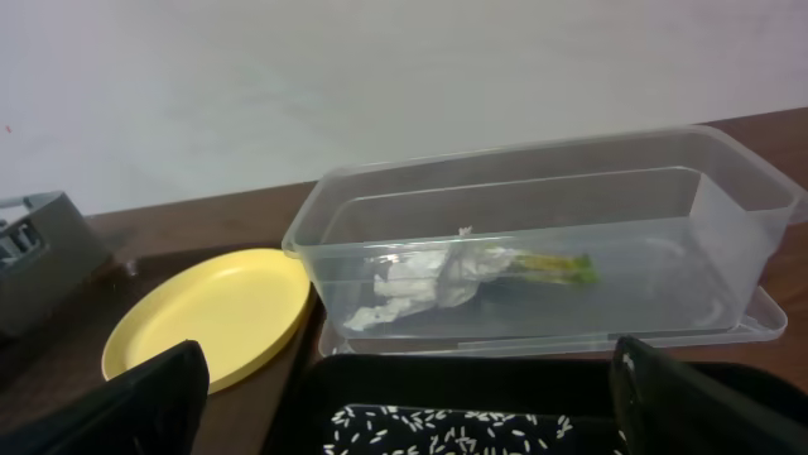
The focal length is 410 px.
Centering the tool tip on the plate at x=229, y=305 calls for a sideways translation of 0.171 meters left.
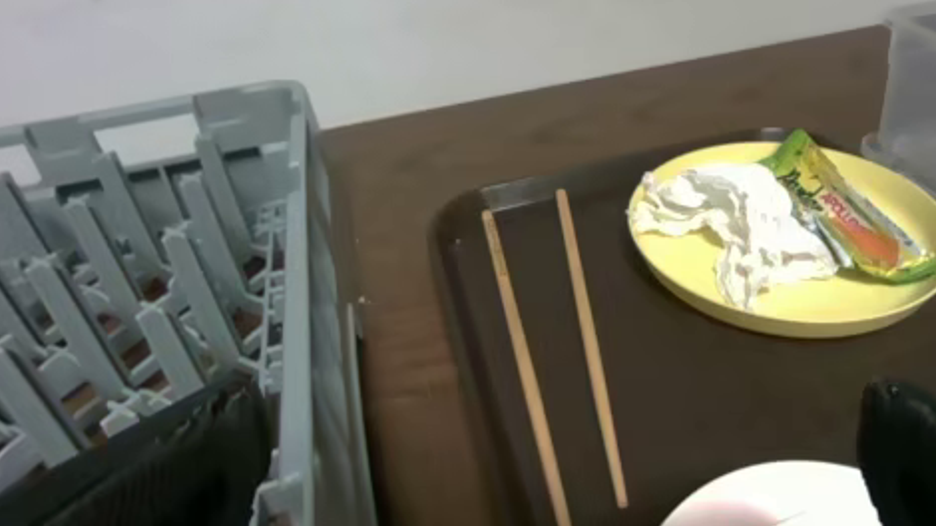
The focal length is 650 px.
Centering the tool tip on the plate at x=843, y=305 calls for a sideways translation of 0.151 meters right.
